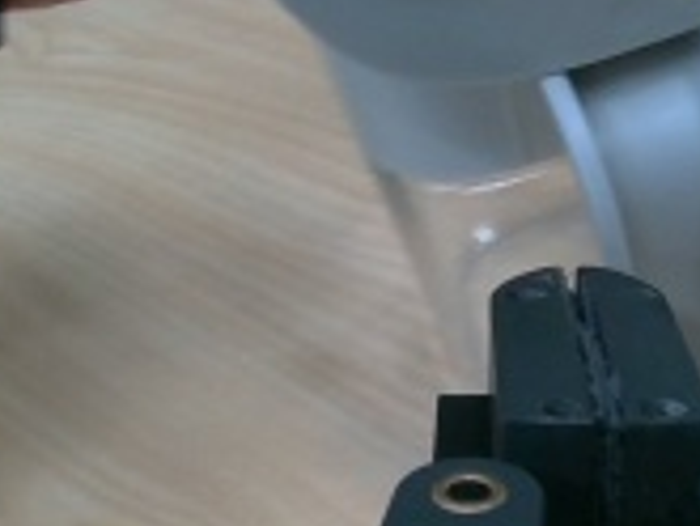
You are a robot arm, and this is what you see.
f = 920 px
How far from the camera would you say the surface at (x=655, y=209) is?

10.2 centimetres

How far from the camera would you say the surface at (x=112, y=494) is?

21.0 centimetres

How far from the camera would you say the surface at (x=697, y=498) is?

7.0 centimetres

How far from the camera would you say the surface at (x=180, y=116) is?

32.9 centimetres

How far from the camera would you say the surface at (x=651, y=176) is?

10.2 centimetres

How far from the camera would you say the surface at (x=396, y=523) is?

6.9 centimetres

